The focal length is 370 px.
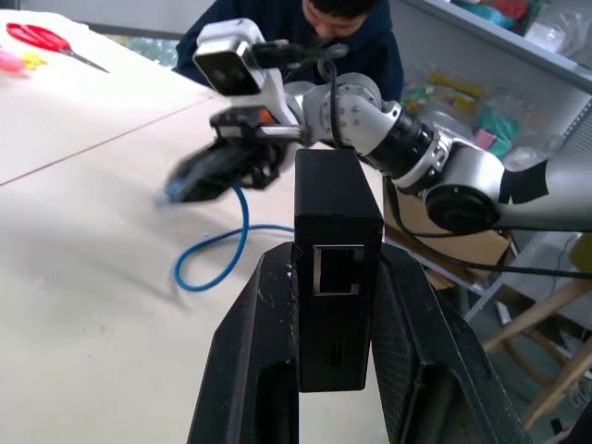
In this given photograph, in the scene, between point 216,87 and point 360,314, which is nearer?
point 360,314

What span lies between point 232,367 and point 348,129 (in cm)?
28.3

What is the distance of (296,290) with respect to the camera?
0.07m

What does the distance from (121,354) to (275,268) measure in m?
0.20

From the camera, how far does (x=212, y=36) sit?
0.827ft

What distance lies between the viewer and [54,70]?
0.50 meters

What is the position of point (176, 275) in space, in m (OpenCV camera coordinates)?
(-0.099, 0.041, 0.298)

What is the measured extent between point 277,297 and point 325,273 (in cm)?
1.9

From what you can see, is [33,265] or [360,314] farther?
[33,265]

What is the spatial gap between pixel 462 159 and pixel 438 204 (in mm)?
45

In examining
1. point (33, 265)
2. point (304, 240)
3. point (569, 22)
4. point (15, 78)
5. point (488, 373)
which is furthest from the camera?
point (569, 22)

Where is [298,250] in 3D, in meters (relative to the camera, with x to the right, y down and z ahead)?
(0.000, 0.006, 0.084)

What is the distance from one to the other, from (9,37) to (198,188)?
47.1 centimetres

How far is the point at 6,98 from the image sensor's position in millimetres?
395

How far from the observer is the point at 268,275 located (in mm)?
76

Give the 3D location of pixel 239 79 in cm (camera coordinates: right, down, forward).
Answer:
(-4.2, -10.5, 26.1)

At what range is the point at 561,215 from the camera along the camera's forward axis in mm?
285

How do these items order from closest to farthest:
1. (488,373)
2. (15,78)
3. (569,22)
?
(488,373) → (15,78) → (569,22)

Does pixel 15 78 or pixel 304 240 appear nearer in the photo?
pixel 304 240

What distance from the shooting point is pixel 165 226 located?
0.34 meters

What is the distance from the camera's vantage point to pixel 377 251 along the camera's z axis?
84 mm

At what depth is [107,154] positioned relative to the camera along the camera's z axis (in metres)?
0.39

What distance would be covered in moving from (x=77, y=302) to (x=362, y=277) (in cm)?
23.5
